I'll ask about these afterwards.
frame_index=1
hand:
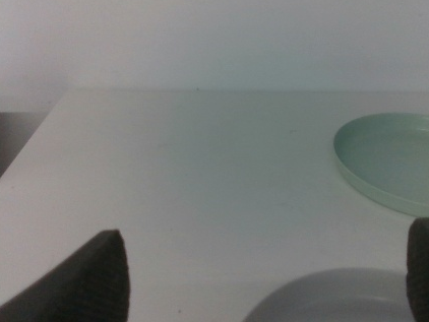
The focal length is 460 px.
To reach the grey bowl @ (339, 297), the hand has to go right.
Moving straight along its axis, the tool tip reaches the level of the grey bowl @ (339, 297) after 15 cm.
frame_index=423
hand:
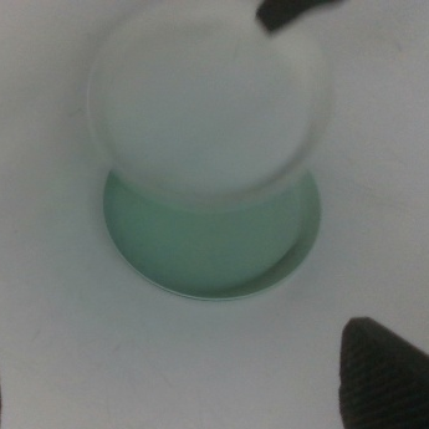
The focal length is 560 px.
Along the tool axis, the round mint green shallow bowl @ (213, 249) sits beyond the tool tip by 33 cm.
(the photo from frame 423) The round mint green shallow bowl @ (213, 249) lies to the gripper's right.
